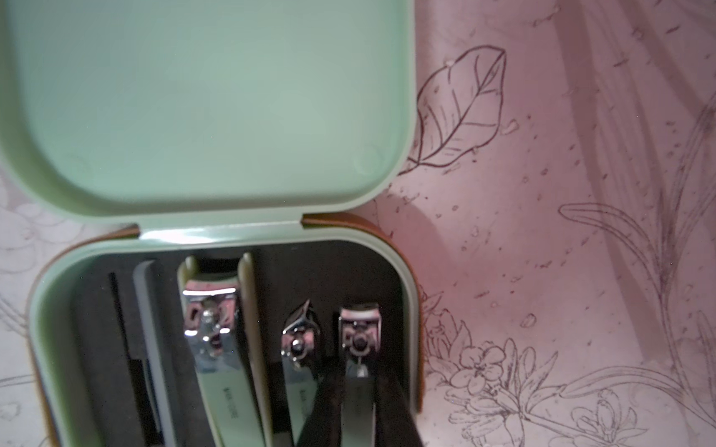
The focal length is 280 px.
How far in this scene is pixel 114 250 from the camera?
0.244ft

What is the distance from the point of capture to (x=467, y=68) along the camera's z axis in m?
0.09

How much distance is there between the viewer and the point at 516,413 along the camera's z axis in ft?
0.40

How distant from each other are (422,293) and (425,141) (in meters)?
0.05

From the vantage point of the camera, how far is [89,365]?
8.4cm

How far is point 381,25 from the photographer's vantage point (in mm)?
84

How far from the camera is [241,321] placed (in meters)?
0.08

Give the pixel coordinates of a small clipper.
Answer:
[359,332]

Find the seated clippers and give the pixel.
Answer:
(219, 341)

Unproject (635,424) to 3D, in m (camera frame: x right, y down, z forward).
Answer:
(0.127, 0.086, 0.130)

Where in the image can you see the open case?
[202, 81]

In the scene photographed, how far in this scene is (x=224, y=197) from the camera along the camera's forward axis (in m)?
0.09

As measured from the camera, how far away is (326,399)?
0.08 meters

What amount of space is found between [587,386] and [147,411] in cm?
16.9

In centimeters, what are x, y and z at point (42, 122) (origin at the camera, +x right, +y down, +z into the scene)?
(-8.7, -2.6, 7.6)

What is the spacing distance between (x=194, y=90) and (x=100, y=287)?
0.06 metres

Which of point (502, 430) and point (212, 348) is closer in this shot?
point (212, 348)

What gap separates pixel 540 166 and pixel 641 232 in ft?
0.17

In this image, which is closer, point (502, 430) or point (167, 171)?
point (167, 171)
